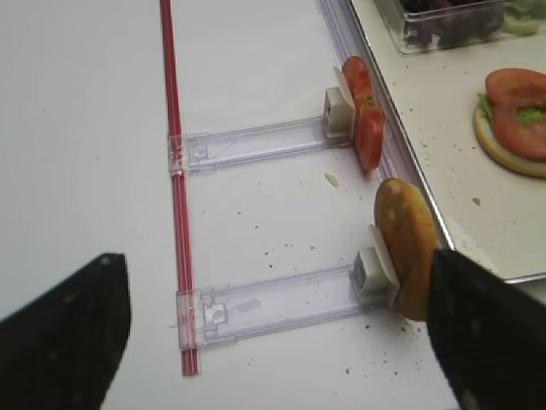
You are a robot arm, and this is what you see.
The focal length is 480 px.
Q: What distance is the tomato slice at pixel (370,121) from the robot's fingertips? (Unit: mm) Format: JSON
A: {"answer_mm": 248}
